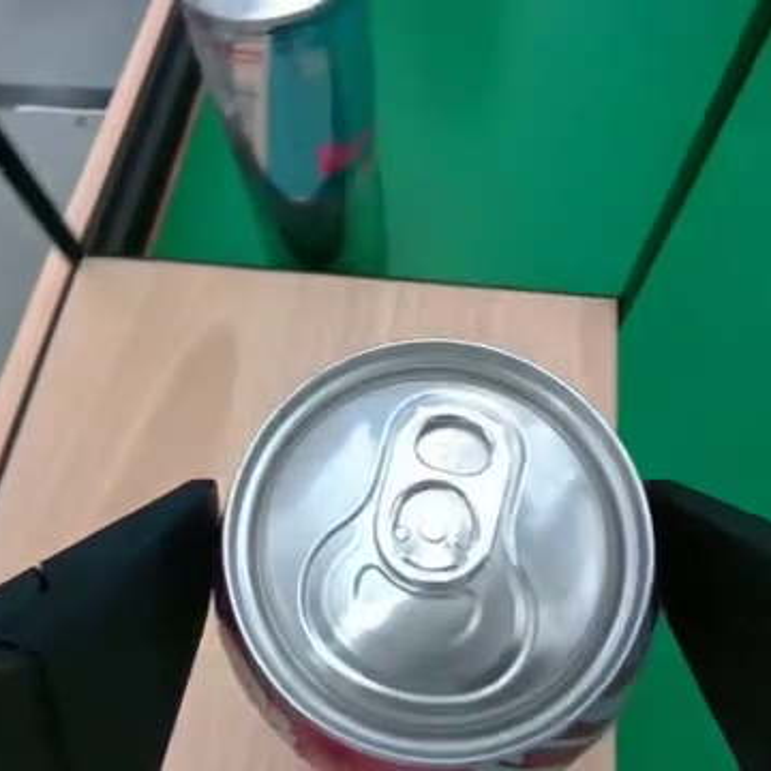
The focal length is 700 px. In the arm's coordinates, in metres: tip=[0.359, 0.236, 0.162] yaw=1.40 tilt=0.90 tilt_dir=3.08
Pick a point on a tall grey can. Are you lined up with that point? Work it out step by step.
Tall grey can: pixel (283, 50)
Spot straight below the gripper: (432, 513)
Error right in the picture ≈ -0.035 m
Error up in the picture ≈ 0.141 m
Picture right, in the arm's axes = (cos(yaw), sin(yaw)) = (cos(1.40), sin(1.40)) = (0.170, 0.985)
Picture up, in the arm's axes = (-sin(yaw), cos(yaw)) = (-0.985, 0.170)
Move = error right * picture right + error up * picture up = -0.035 * (0.170, 0.985) + 0.141 * (-0.985, 0.170) = (-0.145, -0.011) m
Target = tip + move = (0.359, 0.236) + (-0.145, -0.011) = (0.214, 0.225) m
Distance to move = sqrt((-0.145)^2 + (-0.011)^2) = 0.145 m
Lined up (within 0.02 m)? 0.145 >= 0.02, so no
